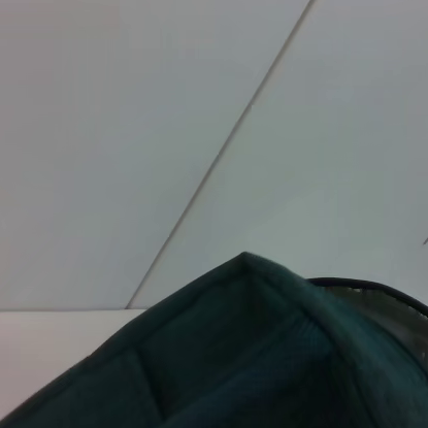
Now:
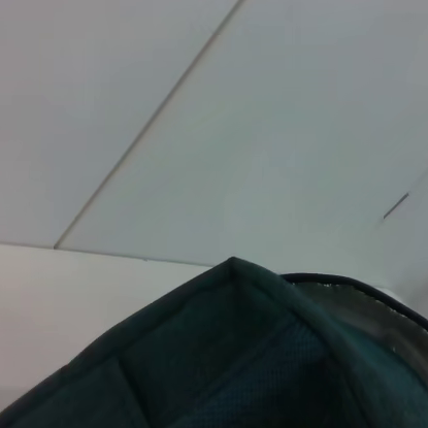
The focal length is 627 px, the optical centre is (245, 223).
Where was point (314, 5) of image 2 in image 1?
[332, 70]
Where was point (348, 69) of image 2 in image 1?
[370, 117]
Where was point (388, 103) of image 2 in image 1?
[413, 140]
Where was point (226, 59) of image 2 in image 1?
[259, 127]
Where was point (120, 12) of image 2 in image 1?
[166, 105]
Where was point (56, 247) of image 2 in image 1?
[127, 307]
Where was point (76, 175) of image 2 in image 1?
[141, 243]
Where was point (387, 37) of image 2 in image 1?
[403, 84]
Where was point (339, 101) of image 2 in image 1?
[367, 145]
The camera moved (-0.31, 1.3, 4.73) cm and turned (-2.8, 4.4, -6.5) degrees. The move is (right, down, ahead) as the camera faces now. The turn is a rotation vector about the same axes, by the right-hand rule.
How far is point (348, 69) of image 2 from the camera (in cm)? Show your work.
In image 1: (370, 117)
Lens distortion: small
Without the rotation = (370, 117) rotated by (2.8, -4.4, 6.5) degrees = (334, 99)
Shift in y = 99 − 69 = 30 px
Pixels from centre = 99 − 223 = -124 px
Depth = (focal length × move down − pixels from centre × move ahead) / shift = (627 × 1.3 − (-124) × 4.73) / 30 = (815.1 − (-586.52)) / 30 = 1401.62 / 30 = 46.7 cm
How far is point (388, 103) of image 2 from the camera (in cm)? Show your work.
In image 1: (413, 140)
Lens distortion: small
Without the rotation = (413, 140) rotated by (2.8, -4.4, 6.5) degrees = (373, 127)
Shift in y = 127 − 103 = 24 px
Pixels from centre = 127 − 223 = -96 px
Depth = (focal length × move down − pixels from centre × move ahead) / shift = (627 × 1.3 − (-96) × 4.73) / 24 = (815.1 − (-454.08)) / 24 = 1269.18 / 24 = 52.9 cm
